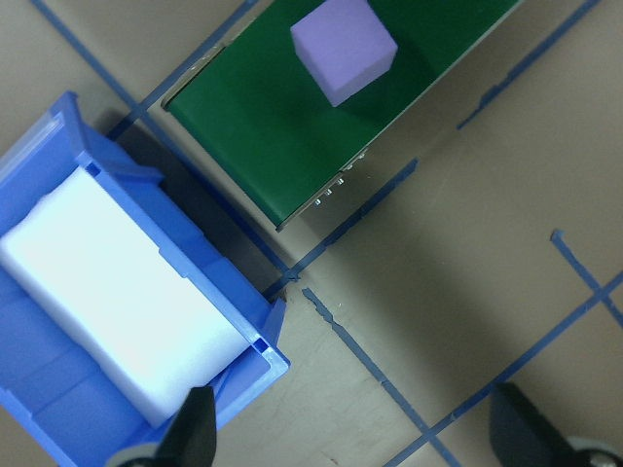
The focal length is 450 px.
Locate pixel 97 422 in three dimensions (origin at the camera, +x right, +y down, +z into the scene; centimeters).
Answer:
(-20.3, 17.6, 41.9)

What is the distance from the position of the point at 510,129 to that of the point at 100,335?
0.48 metres

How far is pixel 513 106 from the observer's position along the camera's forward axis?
474 millimetres

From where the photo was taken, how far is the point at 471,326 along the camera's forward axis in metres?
0.49

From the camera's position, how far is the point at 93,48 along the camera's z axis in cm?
48.9

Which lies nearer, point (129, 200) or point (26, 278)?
point (129, 200)

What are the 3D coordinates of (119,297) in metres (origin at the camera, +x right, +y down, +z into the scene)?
(-0.201, 0.065, 0.462)

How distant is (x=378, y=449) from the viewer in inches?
19.95

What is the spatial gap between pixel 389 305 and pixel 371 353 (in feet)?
0.19

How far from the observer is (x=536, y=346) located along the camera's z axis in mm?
491

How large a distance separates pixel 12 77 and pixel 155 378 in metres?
0.37

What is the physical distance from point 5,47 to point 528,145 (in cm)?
58.0

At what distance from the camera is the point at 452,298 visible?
0.49m

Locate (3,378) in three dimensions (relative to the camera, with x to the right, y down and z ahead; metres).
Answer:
(-0.261, 0.121, 0.374)

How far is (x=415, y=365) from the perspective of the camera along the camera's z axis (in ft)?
1.64

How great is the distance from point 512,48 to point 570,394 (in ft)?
1.24

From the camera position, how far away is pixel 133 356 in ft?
1.52

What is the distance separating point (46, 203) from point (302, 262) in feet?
0.88

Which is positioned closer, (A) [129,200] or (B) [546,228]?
(A) [129,200]

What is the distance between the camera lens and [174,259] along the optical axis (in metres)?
0.33
